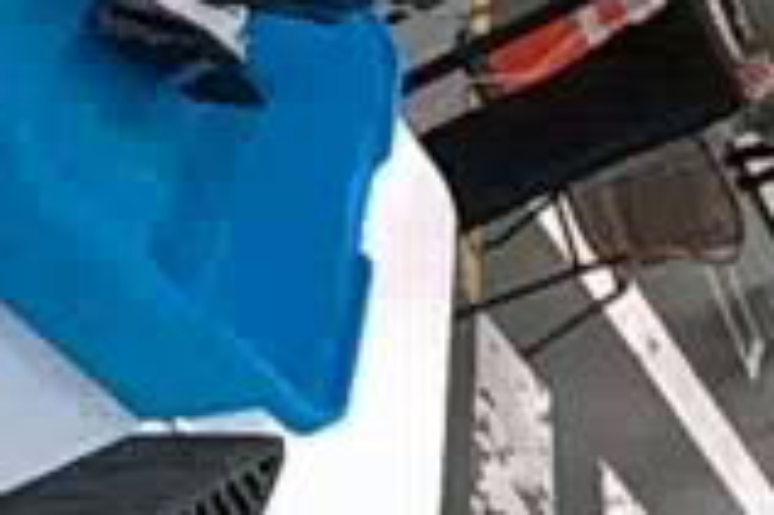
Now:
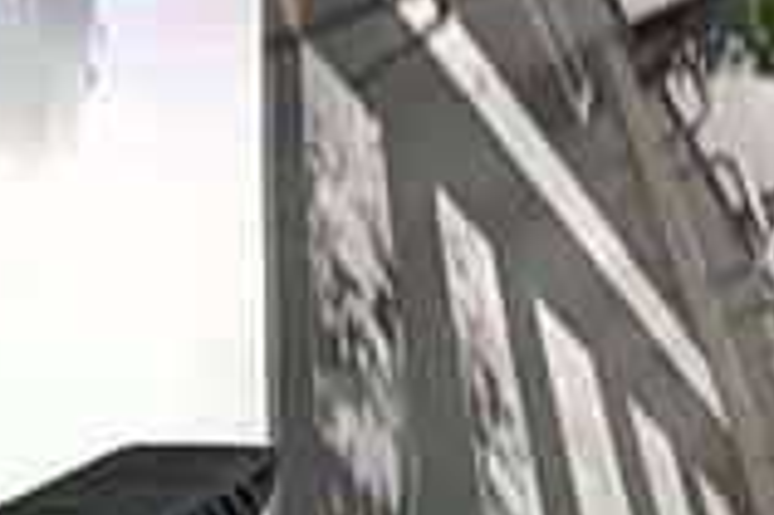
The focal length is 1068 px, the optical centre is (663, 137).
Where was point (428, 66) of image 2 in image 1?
[604, 335]
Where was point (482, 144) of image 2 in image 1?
[656, 417]
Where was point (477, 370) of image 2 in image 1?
out of view
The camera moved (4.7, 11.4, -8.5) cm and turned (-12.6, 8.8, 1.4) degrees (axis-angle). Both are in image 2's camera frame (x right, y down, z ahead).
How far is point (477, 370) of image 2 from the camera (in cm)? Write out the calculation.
Match in image 1: out of view, so can't triangulate
Estimated depth ≈ 302.5 cm
